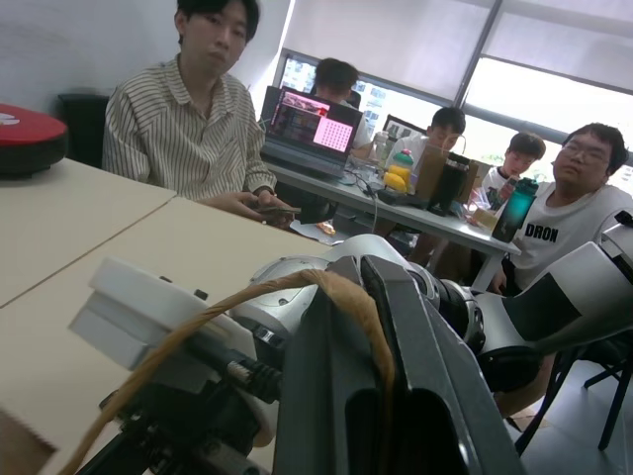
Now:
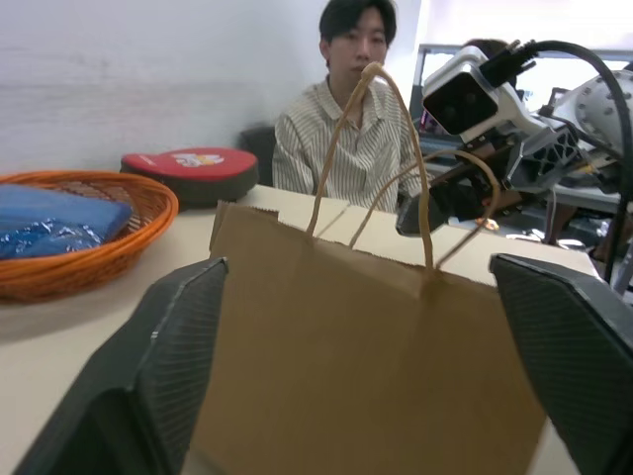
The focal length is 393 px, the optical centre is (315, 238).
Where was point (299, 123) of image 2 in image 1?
[137, 102]
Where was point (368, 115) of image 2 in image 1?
[217, 106]
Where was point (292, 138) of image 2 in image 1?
[127, 117]
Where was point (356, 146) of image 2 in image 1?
[201, 137]
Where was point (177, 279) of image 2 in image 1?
on the gripper
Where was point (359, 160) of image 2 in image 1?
[203, 152]
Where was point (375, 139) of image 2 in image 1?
[222, 132]
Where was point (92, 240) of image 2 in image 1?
out of view
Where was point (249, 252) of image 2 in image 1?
out of view
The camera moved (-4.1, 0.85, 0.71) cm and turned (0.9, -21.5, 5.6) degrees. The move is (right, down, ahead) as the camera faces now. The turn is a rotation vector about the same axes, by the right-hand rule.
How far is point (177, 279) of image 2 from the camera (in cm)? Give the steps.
In image 1: it moves with the camera, so can't triangulate
Estimated depth ≈ 7.7 cm
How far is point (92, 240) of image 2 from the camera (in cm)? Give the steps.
In image 1: out of view, so can't triangulate
Estimated depth ≈ 44.9 cm
